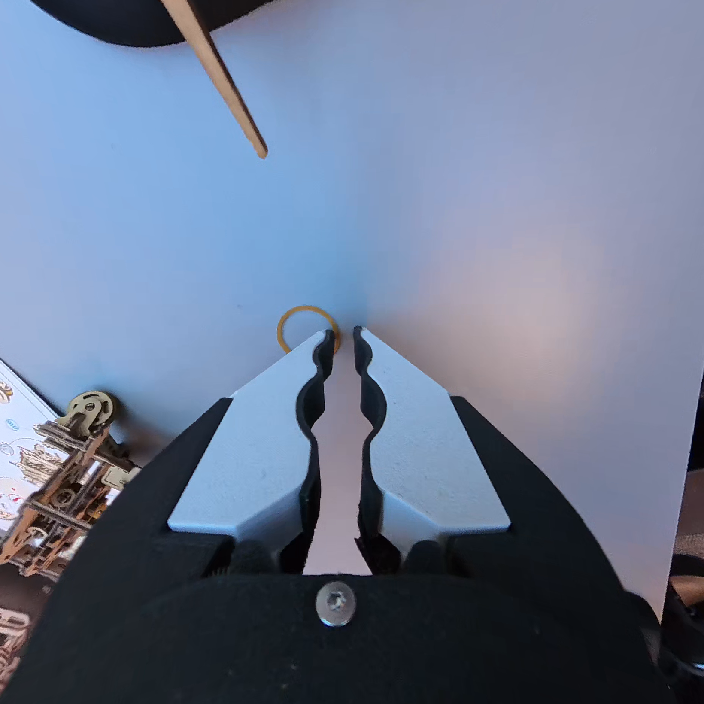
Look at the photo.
- farther from viewpoint the point at (128, 279) vs the point at (582, 19): point at (128, 279)
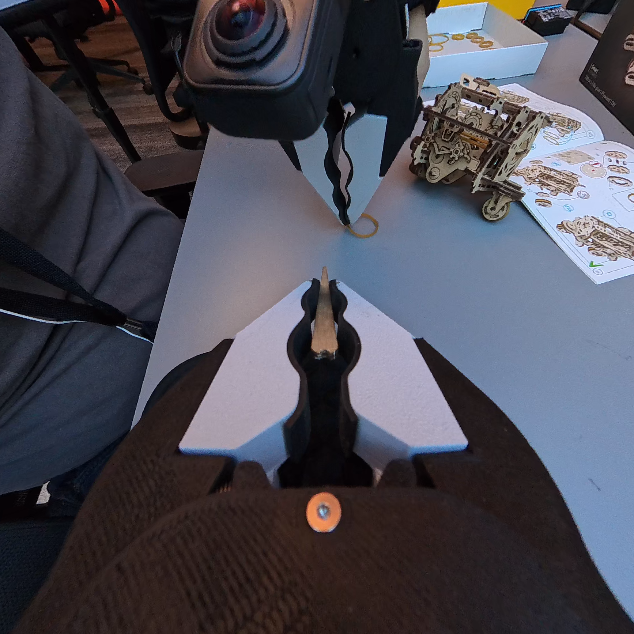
- farther from viewpoint the point at (509, 392) vs the point at (154, 463): point at (509, 392)
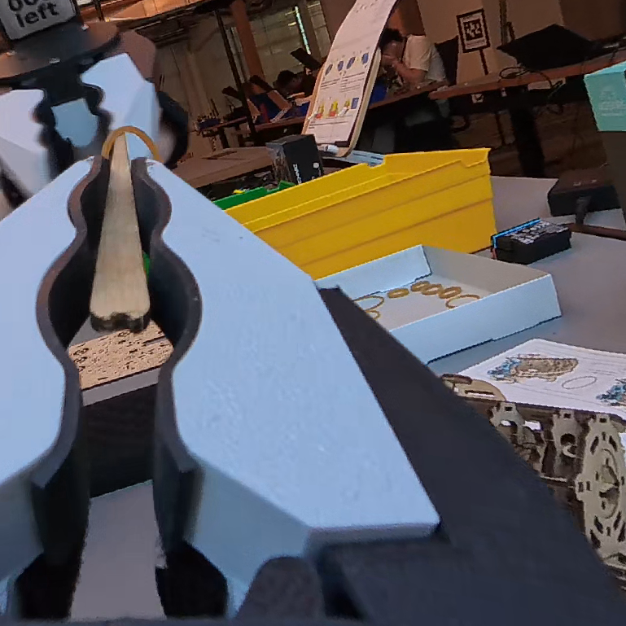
- farther from viewpoint the point at (76, 299) vs the point at (352, 281): point at (352, 281)
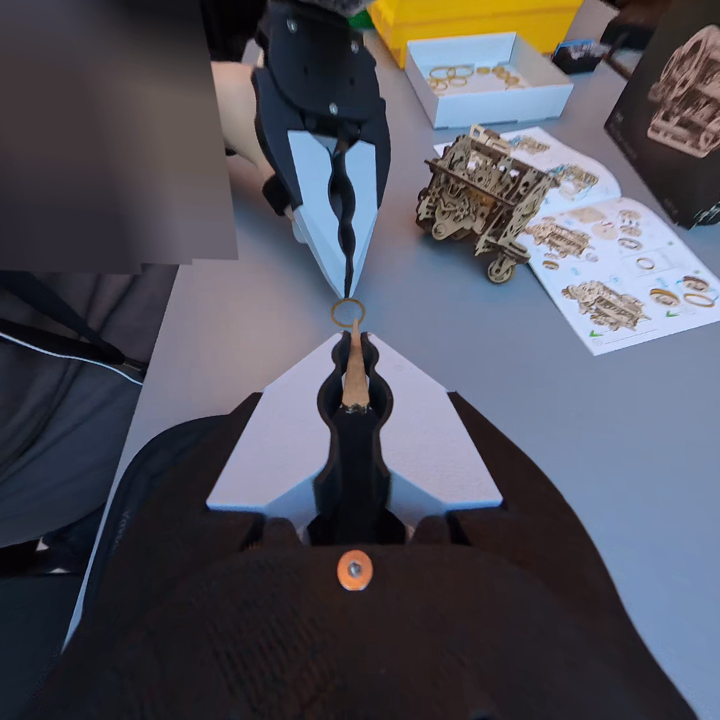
- farther from viewpoint the point at (343, 592) vs the point at (71, 290): point at (71, 290)
